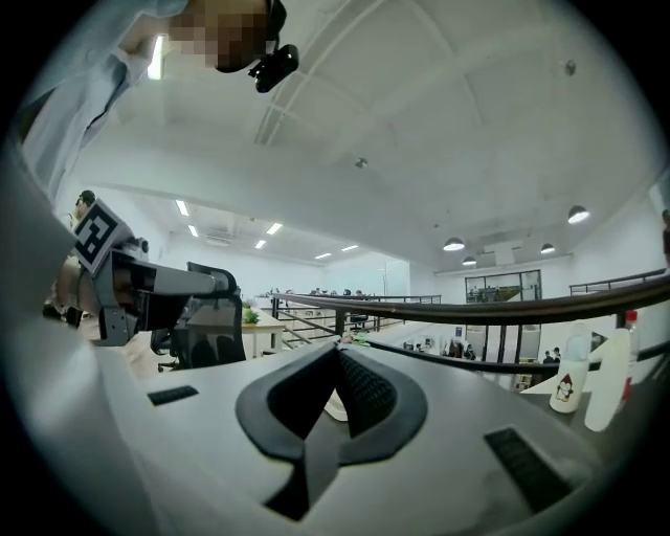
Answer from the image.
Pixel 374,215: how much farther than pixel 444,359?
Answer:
Close to 3.21 m.
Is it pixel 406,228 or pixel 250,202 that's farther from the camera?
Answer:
The more distant is pixel 406,228.
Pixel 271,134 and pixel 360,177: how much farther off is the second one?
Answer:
Around 1.36 m deeper.
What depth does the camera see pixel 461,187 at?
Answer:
3.05 m.
